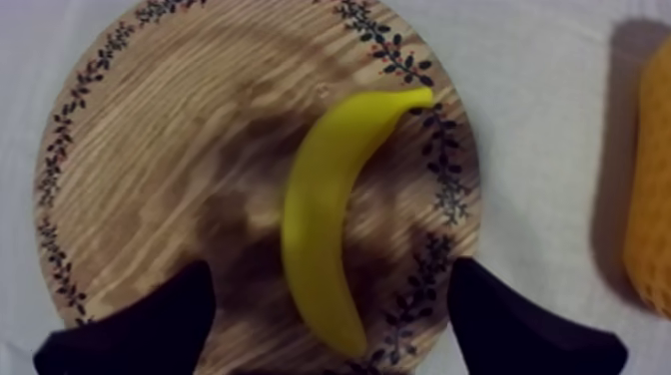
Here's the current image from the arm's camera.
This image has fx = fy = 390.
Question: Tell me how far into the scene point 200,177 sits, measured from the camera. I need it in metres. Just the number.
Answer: 0.219

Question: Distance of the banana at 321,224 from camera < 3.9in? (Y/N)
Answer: N

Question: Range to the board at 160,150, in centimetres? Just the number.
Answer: 22.1

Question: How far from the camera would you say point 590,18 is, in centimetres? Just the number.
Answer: 22.4

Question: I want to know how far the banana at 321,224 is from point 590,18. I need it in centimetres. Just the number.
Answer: 24.2

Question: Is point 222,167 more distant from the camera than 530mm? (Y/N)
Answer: N

